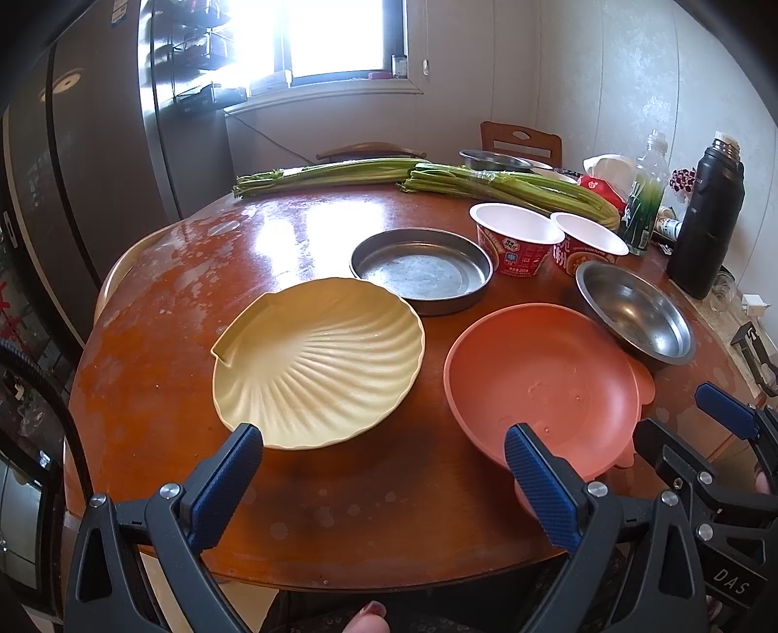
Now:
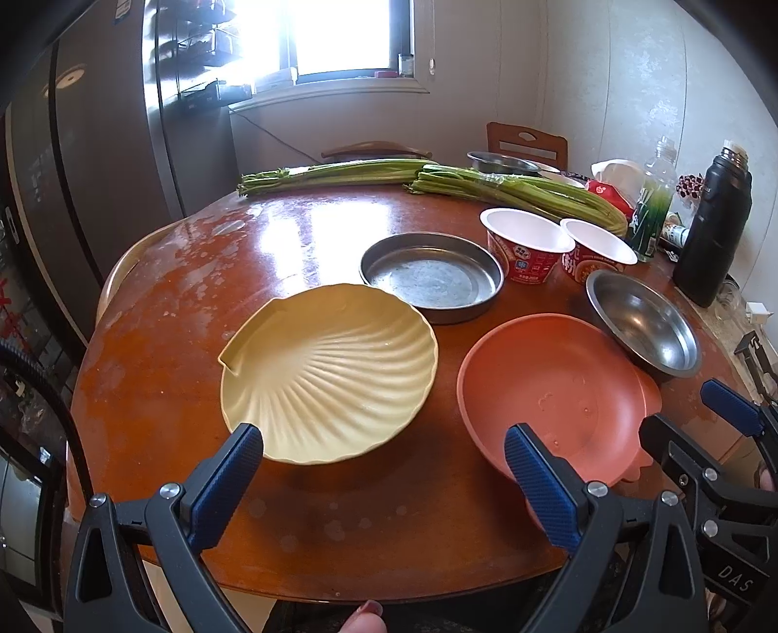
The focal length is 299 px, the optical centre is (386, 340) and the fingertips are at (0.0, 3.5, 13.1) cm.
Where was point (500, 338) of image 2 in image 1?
[488, 327]
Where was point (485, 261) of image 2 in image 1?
[475, 255]
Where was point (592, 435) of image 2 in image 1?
[583, 422]
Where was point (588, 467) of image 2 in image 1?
[580, 455]
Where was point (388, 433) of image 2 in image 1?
[375, 418]
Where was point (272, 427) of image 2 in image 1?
[263, 416]
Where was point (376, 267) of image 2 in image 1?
[367, 262]
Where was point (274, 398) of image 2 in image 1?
[266, 388]
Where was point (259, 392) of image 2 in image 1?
[250, 382]
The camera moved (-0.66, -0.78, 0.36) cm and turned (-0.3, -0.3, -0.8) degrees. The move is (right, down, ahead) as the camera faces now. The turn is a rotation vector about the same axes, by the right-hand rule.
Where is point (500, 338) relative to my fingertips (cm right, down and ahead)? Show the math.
Match in image 1: (488, 327)
Lens distortion: small
Without the rotation = (488, 327) rotated by (0.3, 0.3, 0.8) degrees = (490, 327)
Shift in y = 327 - 338 = -11 px
Pixels from centre = 327 - 340 = -13 px
Depth = (focal length * move down - pixels from centre * move ahead) / shift = (299 * (-0.78) - (-13) * 0.36) / (-11) = (-233.22 - (-4.68)) / (-11) = -228.54 / (-11) = 20.8 cm
Right of the camera: about 8.3 cm
Down from the camera: about -0.2 cm
Offset = (right, down, depth) - fingertips = (8.3, -0.2, 20.8) - (0.0, 3.5, 13.1) = (8.3, -3.7, 7.7) cm
Between the fingers? no
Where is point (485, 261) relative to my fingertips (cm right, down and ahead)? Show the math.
Match in image 1: (475, 255)
Lens distortion: small
Without the rotation = (475, 255) rotated by (0.3, 0.3, 0.8) degrees = (478, 254)
Shift in x = 478 - 485 = -7 px, too small to triangulate
Depth by eye: about 29.3 cm
Right of the camera: about 10.4 cm
Down from the camera: about -8.2 cm
Offset = (right, down, depth) - fingertips = (10.4, -8.2, 29.3) - (0.0, 3.5, 13.1) = (10.4, -11.7, 16.2) cm
Between the fingers? no
